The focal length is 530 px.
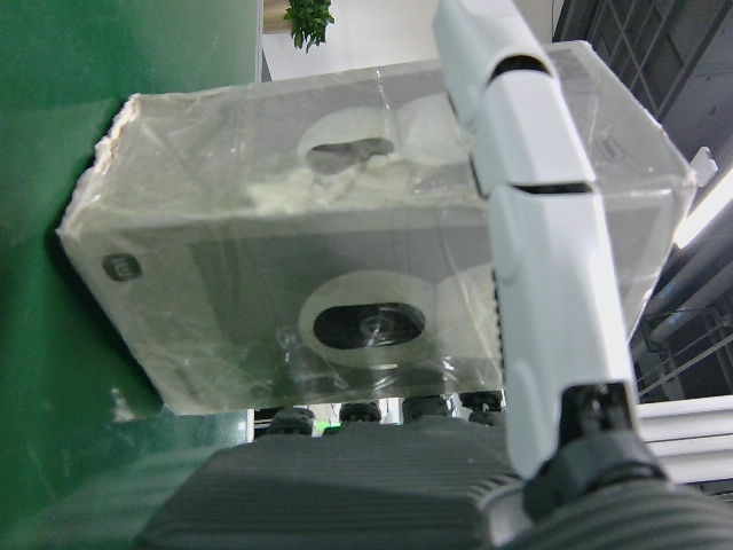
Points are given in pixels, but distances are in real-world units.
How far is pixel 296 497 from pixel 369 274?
0.053 meters

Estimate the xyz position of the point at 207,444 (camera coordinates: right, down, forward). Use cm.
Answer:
(-6.5, 6.7, 21.5)

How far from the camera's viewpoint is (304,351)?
0.140m

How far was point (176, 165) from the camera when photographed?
0.124 metres

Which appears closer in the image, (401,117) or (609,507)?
(609,507)

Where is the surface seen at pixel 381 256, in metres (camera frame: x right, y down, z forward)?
(0.003, -0.005, 0.116)

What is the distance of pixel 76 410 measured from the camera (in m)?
0.123

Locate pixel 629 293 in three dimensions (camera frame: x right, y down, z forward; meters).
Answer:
(0.066, 0.004, 0.135)

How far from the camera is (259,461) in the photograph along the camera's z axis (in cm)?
9.4

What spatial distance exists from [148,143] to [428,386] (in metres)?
0.102

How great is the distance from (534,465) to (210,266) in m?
0.076

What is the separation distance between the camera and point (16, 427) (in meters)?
0.104

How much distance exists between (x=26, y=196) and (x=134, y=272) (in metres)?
0.025

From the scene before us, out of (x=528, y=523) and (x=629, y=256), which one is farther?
(x=629, y=256)

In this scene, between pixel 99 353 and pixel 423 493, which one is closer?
pixel 423 493

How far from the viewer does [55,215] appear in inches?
4.57

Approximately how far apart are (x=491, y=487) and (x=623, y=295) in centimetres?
7.6

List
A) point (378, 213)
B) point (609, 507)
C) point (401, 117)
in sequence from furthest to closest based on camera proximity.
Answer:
point (401, 117) → point (378, 213) → point (609, 507)

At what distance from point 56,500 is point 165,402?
4.5 cm

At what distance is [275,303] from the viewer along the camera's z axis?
12.5 centimetres

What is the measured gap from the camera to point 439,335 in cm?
13.8

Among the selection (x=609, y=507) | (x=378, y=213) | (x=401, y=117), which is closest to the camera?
(x=609, y=507)

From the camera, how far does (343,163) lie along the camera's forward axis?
118 mm
